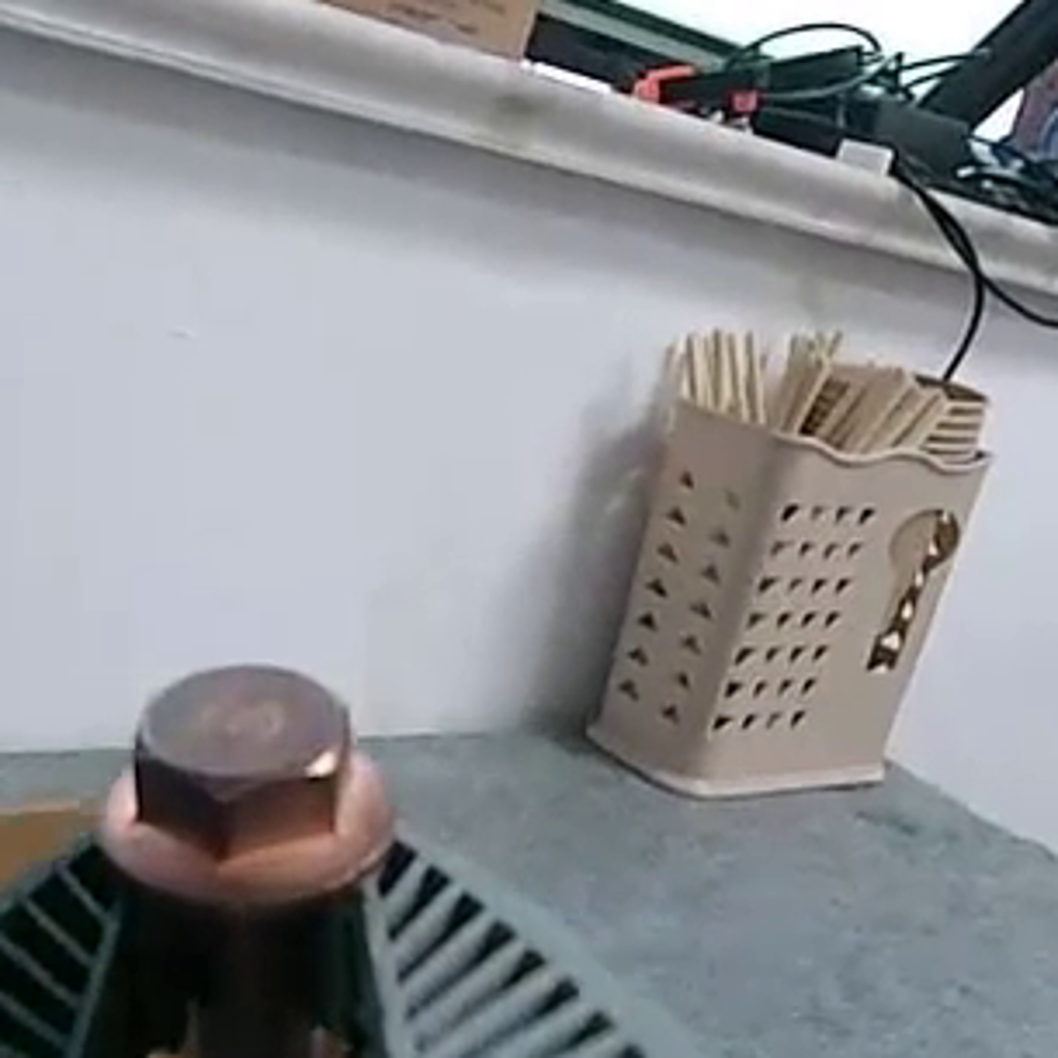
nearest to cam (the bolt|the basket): The bolt.
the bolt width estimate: 1.5 centimeters.
